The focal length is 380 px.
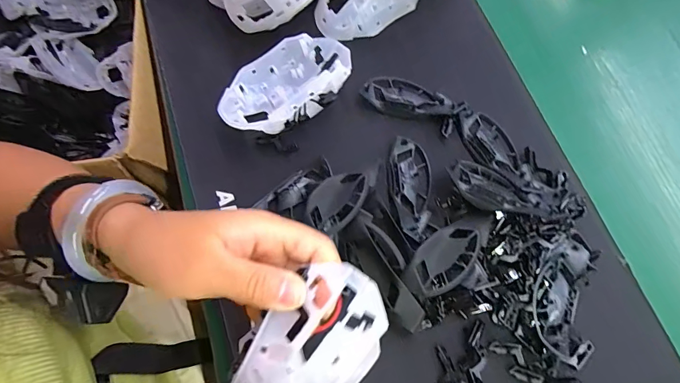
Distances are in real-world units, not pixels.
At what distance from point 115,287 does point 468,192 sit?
27.3cm

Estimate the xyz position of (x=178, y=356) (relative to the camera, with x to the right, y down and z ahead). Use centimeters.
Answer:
(-14.8, 15.1, 34.7)

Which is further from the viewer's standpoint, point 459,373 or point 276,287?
point 459,373

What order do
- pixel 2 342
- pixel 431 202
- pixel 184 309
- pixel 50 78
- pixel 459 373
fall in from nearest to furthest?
pixel 2 342 → pixel 459 373 → pixel 431 202 → pixel 184 309 → pixel 50 78

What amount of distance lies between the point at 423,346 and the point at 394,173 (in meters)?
0.132

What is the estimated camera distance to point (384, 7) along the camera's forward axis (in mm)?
344

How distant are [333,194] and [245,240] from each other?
10.6cm

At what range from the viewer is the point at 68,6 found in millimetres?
552

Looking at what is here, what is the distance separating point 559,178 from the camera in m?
0.302

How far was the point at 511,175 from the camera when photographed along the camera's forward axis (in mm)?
300

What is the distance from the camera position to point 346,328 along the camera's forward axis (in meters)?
0.198

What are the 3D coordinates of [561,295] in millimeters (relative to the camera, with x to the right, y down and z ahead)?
(157, 74, 269)

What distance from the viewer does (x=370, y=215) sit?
28.6 cm

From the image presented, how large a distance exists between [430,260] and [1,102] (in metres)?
0.662

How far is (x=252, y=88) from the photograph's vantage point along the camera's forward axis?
0.329m

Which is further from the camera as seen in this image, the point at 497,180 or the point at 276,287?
the point at 497,180

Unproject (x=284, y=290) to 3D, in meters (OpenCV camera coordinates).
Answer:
(-0.028, 0.050, 0.191)

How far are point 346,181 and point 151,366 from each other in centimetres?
22.9

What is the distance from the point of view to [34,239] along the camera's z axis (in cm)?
26.4

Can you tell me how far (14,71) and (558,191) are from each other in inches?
26.82

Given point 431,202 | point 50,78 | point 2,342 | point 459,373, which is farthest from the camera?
point 50,78

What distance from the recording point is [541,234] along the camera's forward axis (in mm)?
287

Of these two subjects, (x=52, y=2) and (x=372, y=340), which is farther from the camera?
(x=52, y=2)
